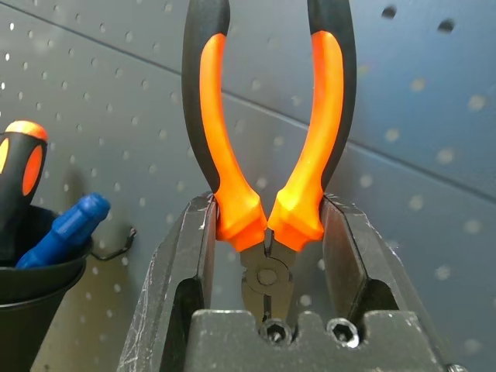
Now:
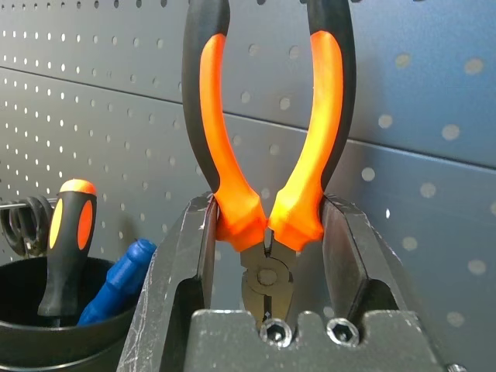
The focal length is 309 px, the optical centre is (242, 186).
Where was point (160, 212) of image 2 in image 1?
[113, 170]
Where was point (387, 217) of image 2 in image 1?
hidden
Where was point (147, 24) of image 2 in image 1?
out of view
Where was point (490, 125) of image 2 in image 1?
[423, 137]
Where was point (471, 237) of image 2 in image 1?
[392, 226]
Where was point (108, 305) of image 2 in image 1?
[51, 254]
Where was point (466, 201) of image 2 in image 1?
[394, 196]
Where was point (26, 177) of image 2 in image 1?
out of view
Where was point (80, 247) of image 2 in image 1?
[25, 193]
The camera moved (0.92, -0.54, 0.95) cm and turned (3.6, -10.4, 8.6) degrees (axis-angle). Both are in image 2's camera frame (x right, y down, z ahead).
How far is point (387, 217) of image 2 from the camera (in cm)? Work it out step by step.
Same point in image 1: hidden, so can't triangulate
Estimated depth ≈ 13.4 cm
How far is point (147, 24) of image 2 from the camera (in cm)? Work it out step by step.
Same point in image 1: out of view, so can't triangulate
Estimated depth ≈ 21.2 cm
